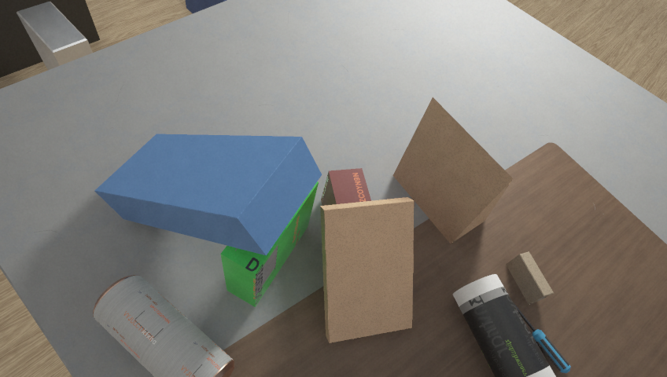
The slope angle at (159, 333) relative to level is 0°.
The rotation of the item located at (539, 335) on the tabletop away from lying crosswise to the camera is 57°.
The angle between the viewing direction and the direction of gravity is 34°.
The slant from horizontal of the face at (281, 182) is 55°.
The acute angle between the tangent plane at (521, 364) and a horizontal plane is 27°.
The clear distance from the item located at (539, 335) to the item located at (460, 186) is 71 mm.
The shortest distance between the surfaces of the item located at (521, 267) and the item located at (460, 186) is 58 mm.
